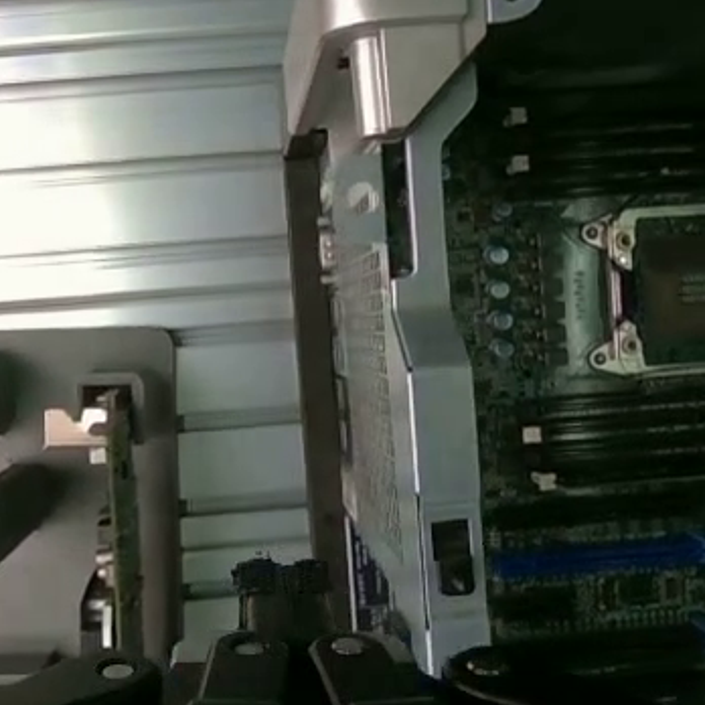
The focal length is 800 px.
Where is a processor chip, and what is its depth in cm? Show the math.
Position in the image: (697, 264)
Opposite edges: (697, 217), (704, 359)
Size in pixels = sqrt((704 - 697)^2 + (359 - 217)^2) = 142 px
True size: about 6.4 cm
Distance = focal length * true size / size in pixels = 800 * 6.4 / 142 = 36.1 cm
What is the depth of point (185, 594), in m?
0.38
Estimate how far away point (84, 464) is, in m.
0.37
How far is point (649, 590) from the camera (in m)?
0.36
